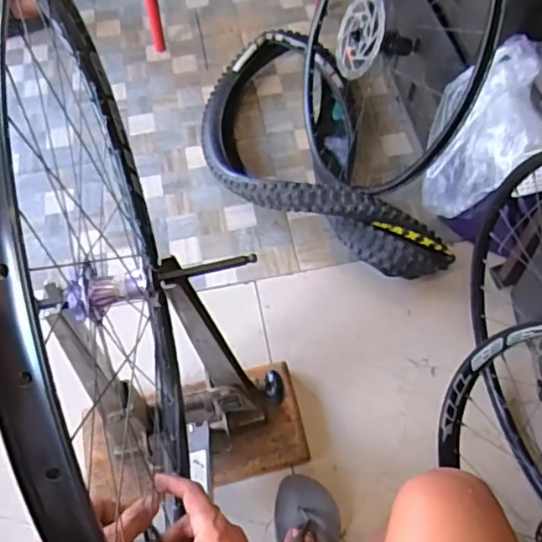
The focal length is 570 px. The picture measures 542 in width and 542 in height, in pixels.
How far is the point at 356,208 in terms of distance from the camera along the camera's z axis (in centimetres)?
108.6

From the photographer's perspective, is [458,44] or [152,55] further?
[152,55]

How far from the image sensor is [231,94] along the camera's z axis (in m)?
1.427

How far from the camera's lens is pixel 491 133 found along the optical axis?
977 mm

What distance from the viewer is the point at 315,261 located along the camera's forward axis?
47.32 inches

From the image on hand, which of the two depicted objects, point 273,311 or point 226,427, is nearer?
point 226,427

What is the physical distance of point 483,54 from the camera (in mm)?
858

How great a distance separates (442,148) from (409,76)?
0.499m

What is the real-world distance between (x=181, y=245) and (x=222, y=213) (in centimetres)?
11.7

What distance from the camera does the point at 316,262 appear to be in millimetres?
1201

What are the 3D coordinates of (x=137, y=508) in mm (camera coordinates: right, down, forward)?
(-118, 210, 502)

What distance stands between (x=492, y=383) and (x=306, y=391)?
1.101 ft

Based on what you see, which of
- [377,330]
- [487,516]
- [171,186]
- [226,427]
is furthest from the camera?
[171,186]

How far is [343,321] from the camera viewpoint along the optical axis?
1.111 metres

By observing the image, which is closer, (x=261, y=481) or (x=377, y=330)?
(x=261, y=481)

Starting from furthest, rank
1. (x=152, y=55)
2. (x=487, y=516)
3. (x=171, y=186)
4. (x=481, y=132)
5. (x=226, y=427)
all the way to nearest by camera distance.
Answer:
(x=152, y=55) > (x=171, y=186) > (x=481, y=132) > (x=226, y=427) > (x=487, y=516)

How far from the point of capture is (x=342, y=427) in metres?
1.032

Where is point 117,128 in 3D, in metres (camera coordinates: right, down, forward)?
(-0.203, -0.189, 0.755)

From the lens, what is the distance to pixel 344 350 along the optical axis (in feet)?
3.575

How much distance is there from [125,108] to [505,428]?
44.58 inches

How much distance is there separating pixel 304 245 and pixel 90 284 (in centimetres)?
71.1

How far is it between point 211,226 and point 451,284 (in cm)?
52.1

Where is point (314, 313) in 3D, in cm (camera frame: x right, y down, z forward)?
(8.4, 8.2, 110.5)
